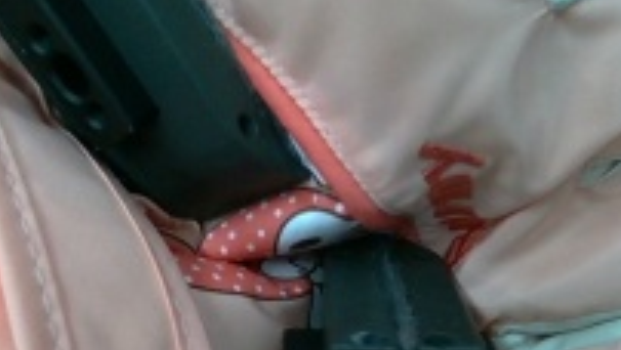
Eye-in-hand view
<question>Give me the depth of the spot at (502,225).</question>
<answer>about 111 millimetres</answer>
<question>What distance separates the spot at (327,188) from the camera?</question>
<answer>about 116 millimetres</answer>
<question>Please estimate how far the spot at (521,265) lies from the spot at (382,210).</question>
<answer>about 24 millimetres</answer>
<question>Give me the depth of the spot at (265,78).</question>
<answer>about 112 millimetres</answer>
